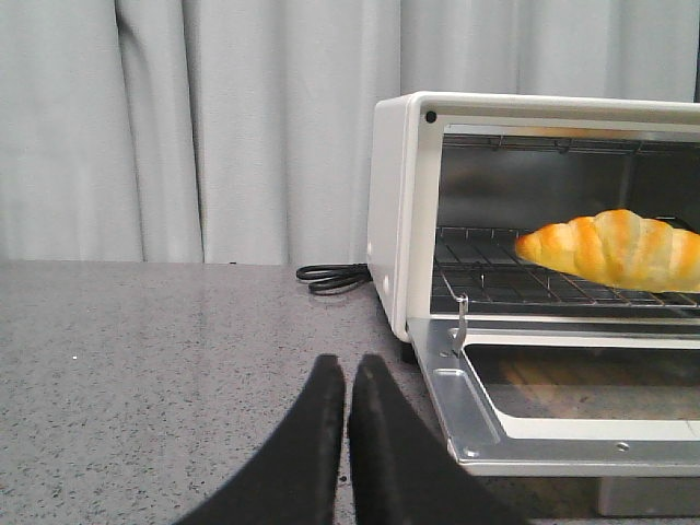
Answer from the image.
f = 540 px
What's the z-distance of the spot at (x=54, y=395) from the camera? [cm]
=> approx. 36.1 cm
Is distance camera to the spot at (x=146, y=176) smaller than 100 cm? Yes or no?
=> yes
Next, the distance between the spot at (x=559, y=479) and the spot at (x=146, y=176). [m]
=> approx. 0.563 m
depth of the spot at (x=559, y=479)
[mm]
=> approx. 290 mm
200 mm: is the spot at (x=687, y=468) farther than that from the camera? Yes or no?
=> yes
